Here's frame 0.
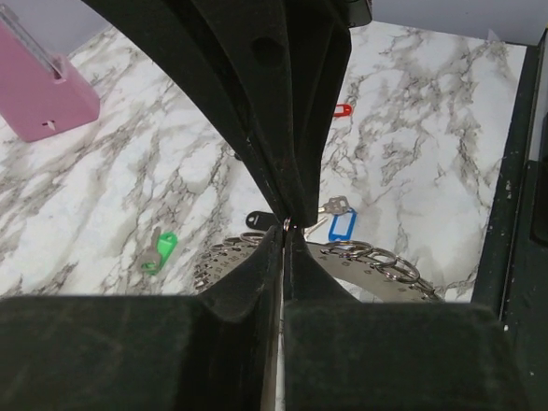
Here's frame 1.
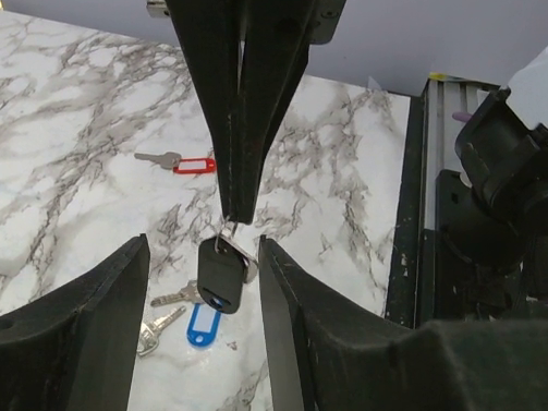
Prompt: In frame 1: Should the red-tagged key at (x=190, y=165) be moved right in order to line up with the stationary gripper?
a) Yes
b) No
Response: a

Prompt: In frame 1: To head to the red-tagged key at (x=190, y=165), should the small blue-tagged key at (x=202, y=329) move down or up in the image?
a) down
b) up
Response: b

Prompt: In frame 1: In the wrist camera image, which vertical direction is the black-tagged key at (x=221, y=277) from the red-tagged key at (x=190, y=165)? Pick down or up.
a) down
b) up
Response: a

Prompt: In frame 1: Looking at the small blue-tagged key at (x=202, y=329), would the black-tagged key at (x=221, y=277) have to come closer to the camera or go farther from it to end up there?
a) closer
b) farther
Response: b

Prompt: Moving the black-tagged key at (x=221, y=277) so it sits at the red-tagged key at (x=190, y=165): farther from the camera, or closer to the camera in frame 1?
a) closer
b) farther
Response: b

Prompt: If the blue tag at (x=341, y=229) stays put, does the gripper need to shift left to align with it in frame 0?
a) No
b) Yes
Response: a

